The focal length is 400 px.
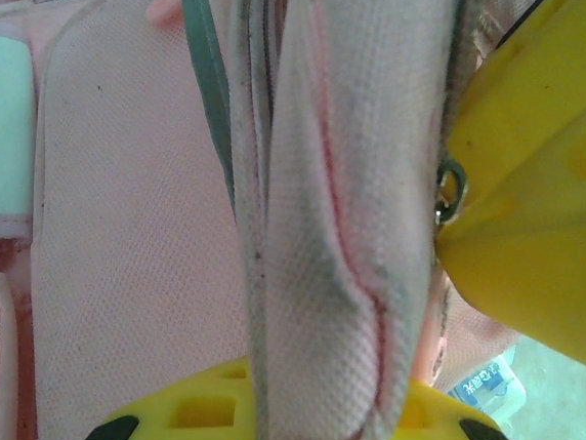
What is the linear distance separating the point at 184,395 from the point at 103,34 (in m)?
0.199

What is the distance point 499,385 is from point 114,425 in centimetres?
25.8

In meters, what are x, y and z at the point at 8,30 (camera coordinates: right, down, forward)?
(-0.148, -0.099, 0.211)

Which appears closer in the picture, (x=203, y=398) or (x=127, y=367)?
(x=203, y=398)

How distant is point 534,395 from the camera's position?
0.833ft

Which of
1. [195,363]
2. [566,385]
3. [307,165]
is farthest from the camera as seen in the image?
[566,385]

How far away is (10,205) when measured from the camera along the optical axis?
7.44 inches

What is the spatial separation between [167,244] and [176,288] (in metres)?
0.019

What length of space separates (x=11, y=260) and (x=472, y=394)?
0.265 m

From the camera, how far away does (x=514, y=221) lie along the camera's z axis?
0.057 meters

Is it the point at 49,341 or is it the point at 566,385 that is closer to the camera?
the point at 49,341

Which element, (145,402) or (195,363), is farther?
(195,363)

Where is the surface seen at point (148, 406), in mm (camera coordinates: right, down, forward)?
(-24, 31, 66)

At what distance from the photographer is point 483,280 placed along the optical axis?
6.5cm

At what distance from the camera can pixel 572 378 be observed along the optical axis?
263 mm

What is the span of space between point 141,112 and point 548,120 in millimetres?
174

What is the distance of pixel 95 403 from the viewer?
0.156 meters

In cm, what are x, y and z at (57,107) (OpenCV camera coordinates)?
(-11.9, -5.7, 20.3)

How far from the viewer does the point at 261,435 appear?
61 millimetres

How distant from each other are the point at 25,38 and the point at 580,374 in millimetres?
394

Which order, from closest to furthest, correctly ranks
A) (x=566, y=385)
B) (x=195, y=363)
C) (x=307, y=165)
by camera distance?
1. (x=307, y=165)
2. (x=195, y=363)
3. (x=566, y=385)

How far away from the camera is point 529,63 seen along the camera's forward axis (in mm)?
65

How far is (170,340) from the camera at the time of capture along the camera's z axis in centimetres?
16.0
